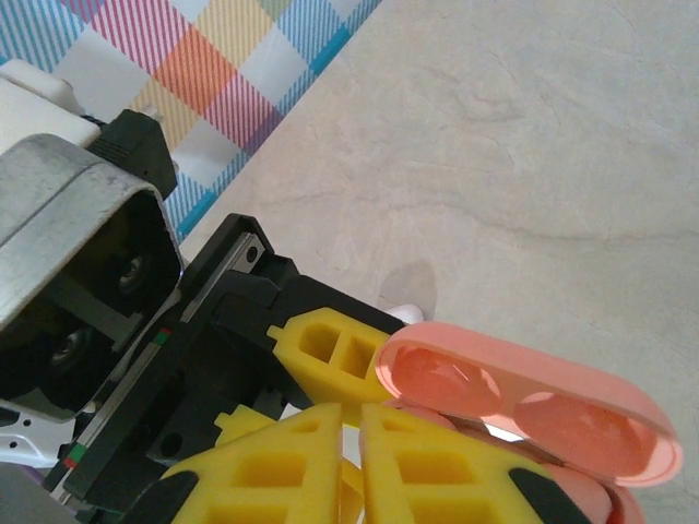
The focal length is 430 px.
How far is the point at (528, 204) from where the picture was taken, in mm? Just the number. 405
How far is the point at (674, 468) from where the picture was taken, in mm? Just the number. 78
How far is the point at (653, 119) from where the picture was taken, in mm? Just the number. 373
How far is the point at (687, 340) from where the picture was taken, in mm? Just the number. 306
